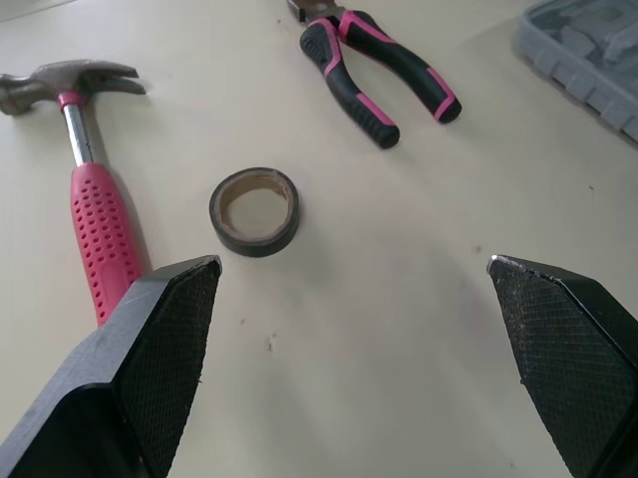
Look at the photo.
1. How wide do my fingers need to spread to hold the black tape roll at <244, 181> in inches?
1.5
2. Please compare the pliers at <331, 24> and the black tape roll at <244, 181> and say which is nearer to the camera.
black tape roll
